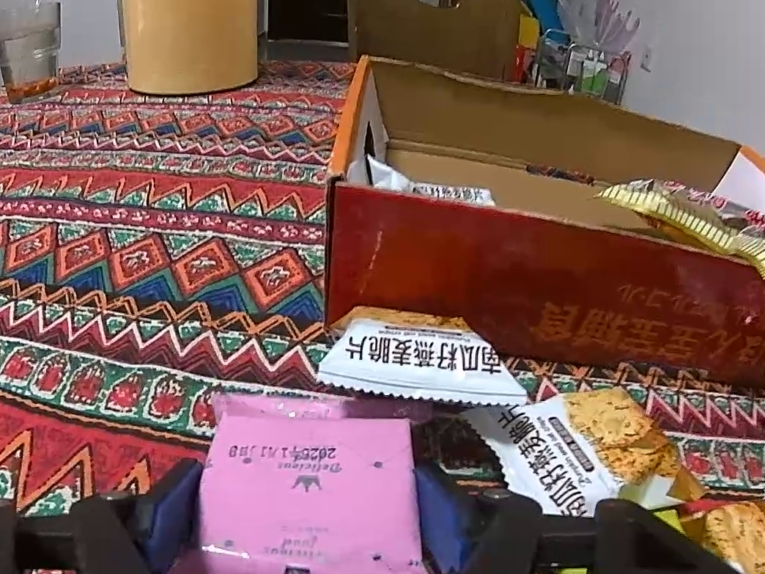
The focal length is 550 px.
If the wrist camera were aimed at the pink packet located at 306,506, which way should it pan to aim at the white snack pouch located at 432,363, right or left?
right
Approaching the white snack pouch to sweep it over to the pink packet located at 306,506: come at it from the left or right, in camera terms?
right
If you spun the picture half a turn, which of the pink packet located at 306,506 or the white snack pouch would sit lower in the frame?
the white snack pouch
